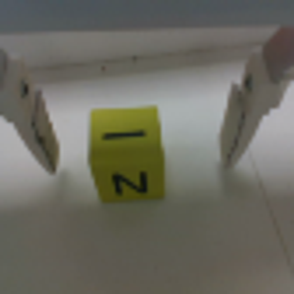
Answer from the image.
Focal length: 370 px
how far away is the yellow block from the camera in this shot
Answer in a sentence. I'd say 17 centimeters.
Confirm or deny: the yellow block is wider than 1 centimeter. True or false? True.
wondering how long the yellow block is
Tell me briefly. Probably 5 centimeters.
